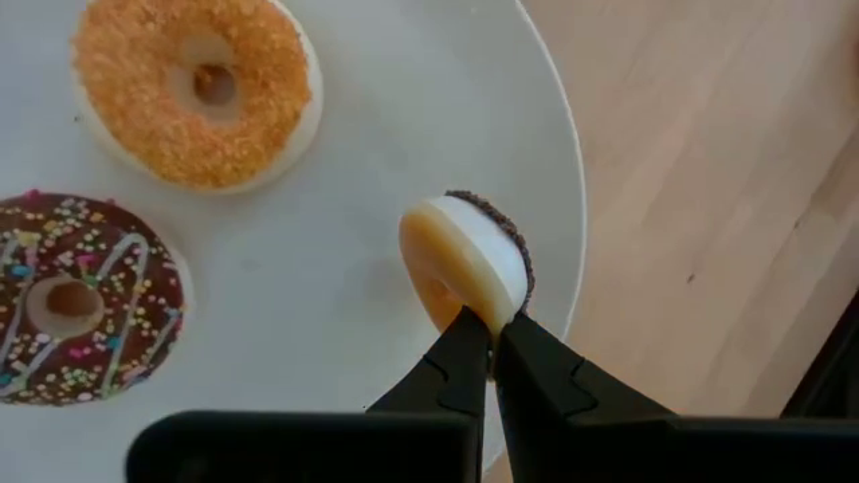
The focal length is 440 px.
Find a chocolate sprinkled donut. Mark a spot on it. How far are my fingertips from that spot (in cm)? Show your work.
Where the fingertips would meet: pixel (473, 321), depth ≈ 11.0 cm
Chocolate sprinkled donut: pixel (74, 302), depth ≈ 8.3 cm
Ahead = object depth − fingertip depth = 8.3 − 11.0 = -2.7 cm
Right of the fingertips ≈ -7.9 cm
Down from the fingertips ≈ -0.8 cm
Distance = √(ahead² + right² + down²) = √((-2.7)² + (-7.9)² + (-0.8)²) = 8.4 cm
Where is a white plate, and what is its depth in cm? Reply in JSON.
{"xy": [401, 81], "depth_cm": 11.8}
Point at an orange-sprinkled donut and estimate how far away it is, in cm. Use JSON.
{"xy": [195, 87], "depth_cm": 8.3}
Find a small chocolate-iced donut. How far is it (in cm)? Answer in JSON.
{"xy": [462, 262], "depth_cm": 9.6}
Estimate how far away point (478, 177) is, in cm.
13.4
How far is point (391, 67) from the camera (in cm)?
11.5
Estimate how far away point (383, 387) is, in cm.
14.0
